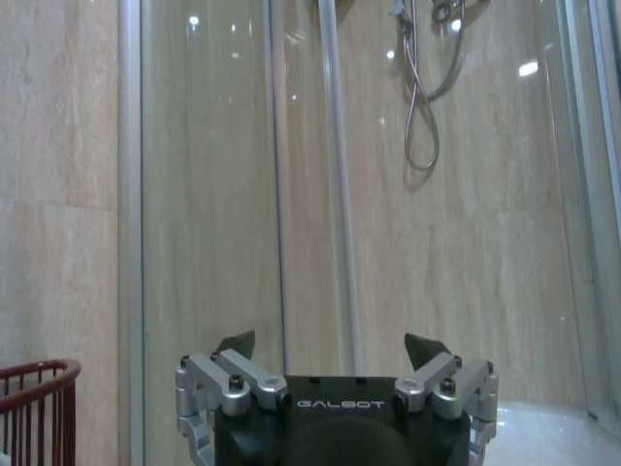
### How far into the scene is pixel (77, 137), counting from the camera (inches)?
The camera is 22.2 inches from pixel (77, 137).

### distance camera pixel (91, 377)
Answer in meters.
I'd estimate 0.546 meters.

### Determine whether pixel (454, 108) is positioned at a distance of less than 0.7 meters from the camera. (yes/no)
no

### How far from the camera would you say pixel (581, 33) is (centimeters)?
It's roughly 67.3 centimeters from the lens.

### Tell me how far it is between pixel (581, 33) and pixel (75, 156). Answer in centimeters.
The distance is about 102.5 centimeters.

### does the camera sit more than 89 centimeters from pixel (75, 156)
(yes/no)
no

